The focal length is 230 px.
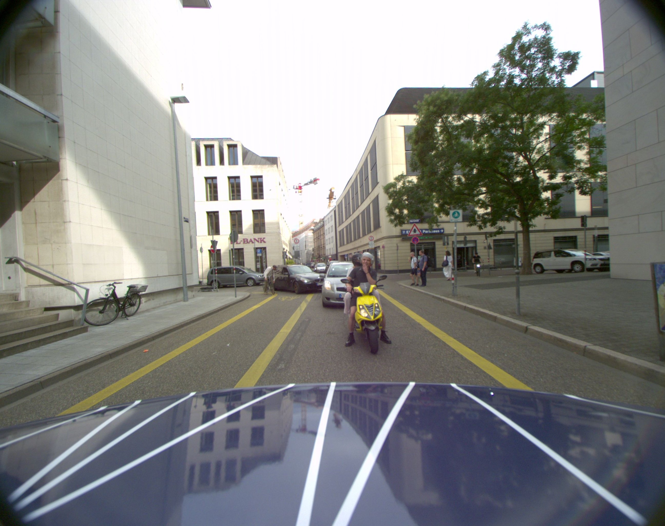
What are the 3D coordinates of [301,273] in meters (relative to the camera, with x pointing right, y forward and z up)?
(-1.86, 13.47, -0.44)

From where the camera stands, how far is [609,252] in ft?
30.5

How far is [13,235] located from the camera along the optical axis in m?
5.44

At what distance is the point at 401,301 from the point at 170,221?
9.90 metres

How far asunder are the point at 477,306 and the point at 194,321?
8.69 m

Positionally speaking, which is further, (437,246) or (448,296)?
(437,246)

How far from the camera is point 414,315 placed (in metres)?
6.84

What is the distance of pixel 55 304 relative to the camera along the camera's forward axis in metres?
5.57

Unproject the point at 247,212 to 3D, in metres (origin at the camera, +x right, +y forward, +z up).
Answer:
(-9.19, 25.03, 5.63)

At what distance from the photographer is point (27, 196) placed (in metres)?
5.49

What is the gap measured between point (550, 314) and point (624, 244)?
22.6 ft

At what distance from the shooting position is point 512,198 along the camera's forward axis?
1650 cm

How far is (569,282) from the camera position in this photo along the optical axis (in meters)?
9.84

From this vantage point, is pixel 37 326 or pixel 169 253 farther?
pixel 169 253

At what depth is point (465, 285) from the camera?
11366 millimetres

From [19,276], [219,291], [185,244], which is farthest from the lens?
[219,291]

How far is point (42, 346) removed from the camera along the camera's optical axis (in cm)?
462

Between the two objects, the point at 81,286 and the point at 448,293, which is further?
the point at 448,293

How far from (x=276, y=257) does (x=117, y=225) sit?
18356 millimetres

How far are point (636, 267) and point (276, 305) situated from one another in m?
13.5

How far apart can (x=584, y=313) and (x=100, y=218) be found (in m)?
12.6

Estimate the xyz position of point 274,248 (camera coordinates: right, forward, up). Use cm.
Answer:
(-640, 2532, 182)

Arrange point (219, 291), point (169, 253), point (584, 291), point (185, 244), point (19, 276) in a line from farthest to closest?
point (219, 291)
point (185, 244)
point (169, 253)
point (584, 291)
point (19, 276)
